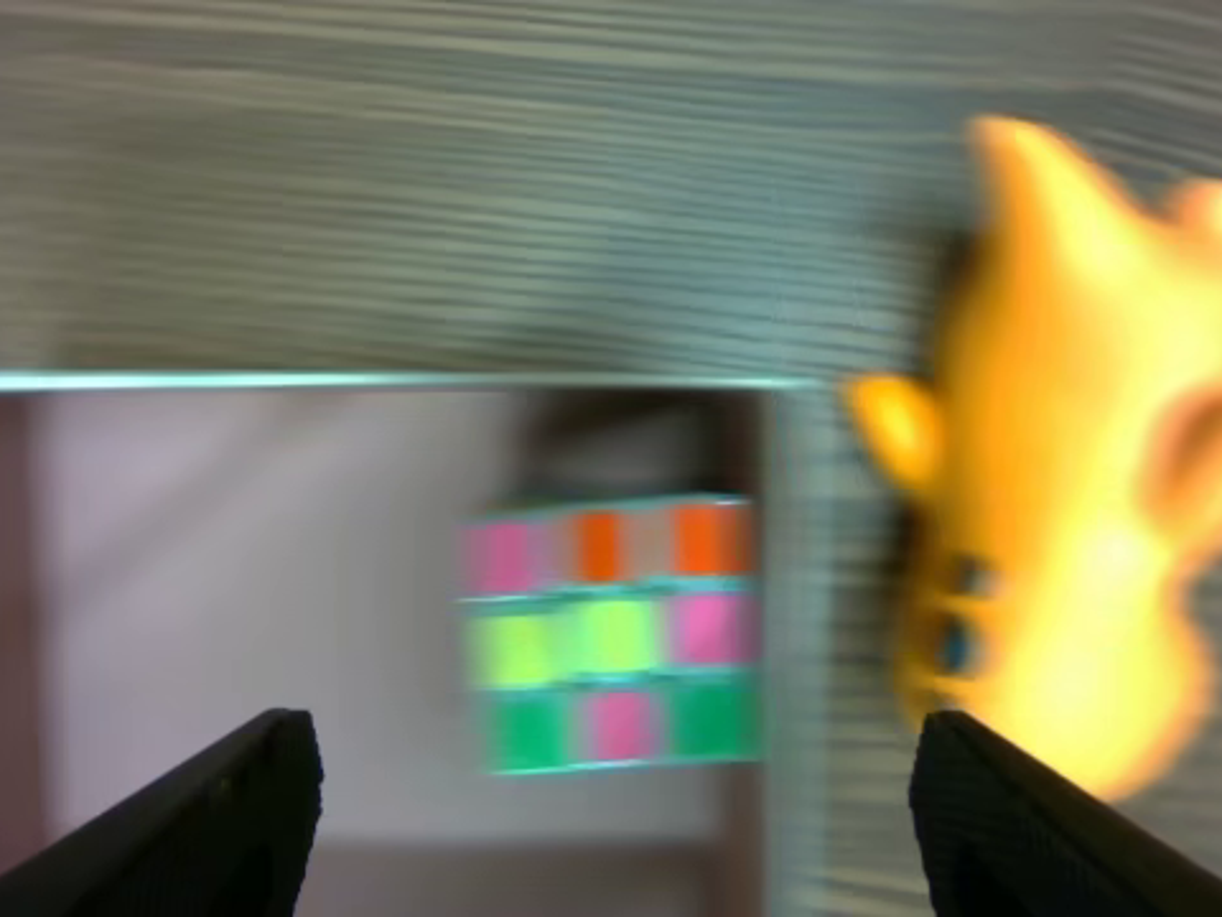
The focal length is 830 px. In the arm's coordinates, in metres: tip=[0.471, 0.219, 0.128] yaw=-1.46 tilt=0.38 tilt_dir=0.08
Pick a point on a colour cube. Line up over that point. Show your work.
Colour cube: pixel (612, 610)
Spot straight below the gripper: (597, 605)
Offset right in the image ≈ 0.003 m
Offset up in the image ≈ -0.001 m
Image right, in the arm's axes = (cos(yaw), sin(yaw)) = (cos(-1.46), sin(-1.46)) = (0.111, -0.994)
Image up, in the arm's axes = (-sin(yaw), cos(yaw)) = (0.994, 0.111)
Move = offset right * image right + offset up * image up = 0.003 * (0.111, -0.994) + (-0.001) * (0.994, 0.111) = (-0.001, -0.003) m
New position = tip + move = (0.471, 0.219) + (-0.001, -0.003) = (0.470, 0.216) m
Distance to move = sqrt((-0.001)^2 + (-0.003)^2) = 0.003 m
Lined up to begin with (within 0.02 m)? 0.003 < 0.02, so yes
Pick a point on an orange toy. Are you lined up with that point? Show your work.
Orange toy: pixel (1093, 447)
Spot straight below the gripper: (597, 605)
Offset right in the image ≈ 0.098 m
Offset up in the image ≈ 0.032 m
Image right, in the arm's axes = (cos(yaw), sin(yaw)) = (cos(-1.46), sin(-1.46)) = (0.111, -0.994)
Image up, in the arm's axes = (-sin(yaw), cos(yaw)) = (0.994, 0.111)
Move = offset right * image right + offset up * image up = 0.098 * (0.111, -0.994) + 0.032 * (0.994, 0.111) = (0.043, -0.094) m
New position = tip + move = (0.471, 0.219) + (0.043, -0.094) = (0.514, 0.125) m
Distance to move = sqrt(0.043^2 + (-0.094)^2) = 0.103 m
Lined up (within 0.02 m)? 0.103 >= 0.02, so no
